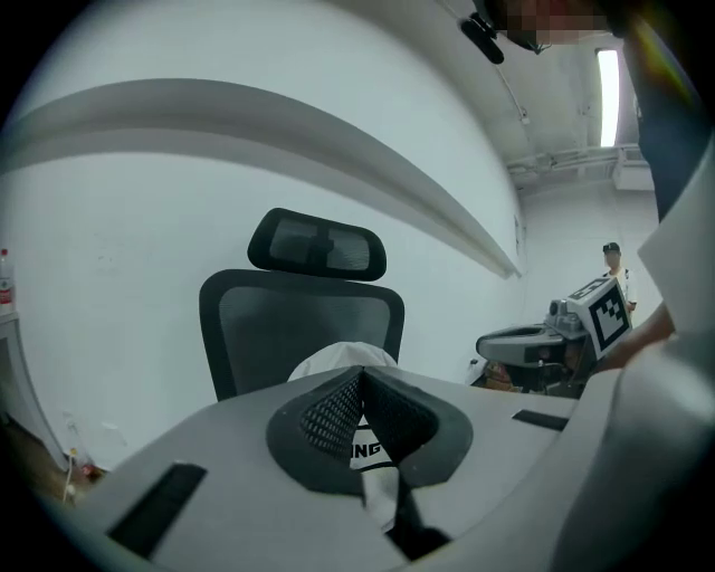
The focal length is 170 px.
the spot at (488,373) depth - 153 centimeters
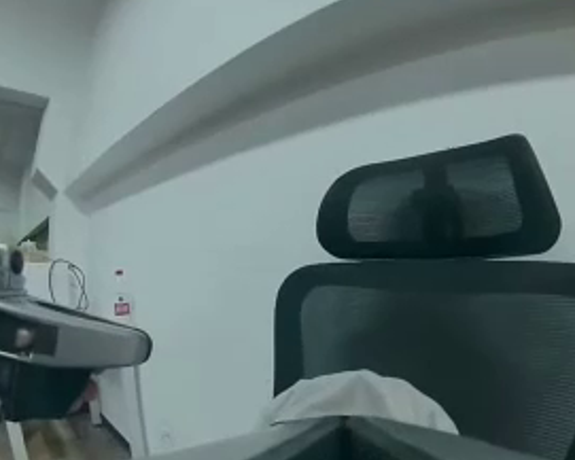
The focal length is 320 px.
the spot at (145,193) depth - 133 centimeters
